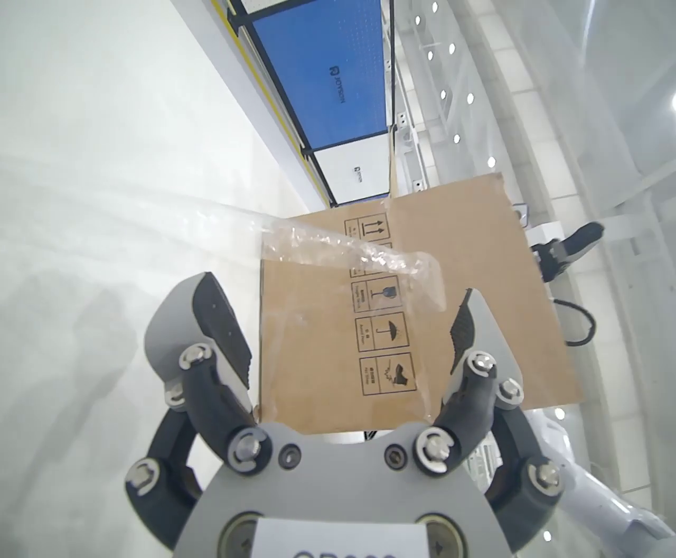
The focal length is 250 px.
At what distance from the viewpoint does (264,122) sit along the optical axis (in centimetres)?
201.7

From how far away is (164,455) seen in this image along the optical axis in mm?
68

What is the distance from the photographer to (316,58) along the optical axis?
6.572ft

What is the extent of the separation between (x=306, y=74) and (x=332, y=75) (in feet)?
0.748

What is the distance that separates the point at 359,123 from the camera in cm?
275.3

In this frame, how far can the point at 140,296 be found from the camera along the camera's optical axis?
0.485ft

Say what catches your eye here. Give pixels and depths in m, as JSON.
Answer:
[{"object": "box wall", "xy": [328, 342], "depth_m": 0.248}]

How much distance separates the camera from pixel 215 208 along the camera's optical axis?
0.231 metres

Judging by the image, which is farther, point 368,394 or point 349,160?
point 349,160

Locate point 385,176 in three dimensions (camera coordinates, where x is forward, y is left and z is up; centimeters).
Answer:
(378.5, -62.2, 155.3)

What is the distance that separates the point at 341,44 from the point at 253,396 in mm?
2595

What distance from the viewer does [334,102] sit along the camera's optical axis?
2.428 m

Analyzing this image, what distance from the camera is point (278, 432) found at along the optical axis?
0.064m

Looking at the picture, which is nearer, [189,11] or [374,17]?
[189,11]

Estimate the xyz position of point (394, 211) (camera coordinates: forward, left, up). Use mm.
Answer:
(279, -56, 75)

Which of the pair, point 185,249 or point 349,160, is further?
point 349,160

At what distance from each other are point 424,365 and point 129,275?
0.746 ft

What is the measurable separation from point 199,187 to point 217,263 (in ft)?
0.222
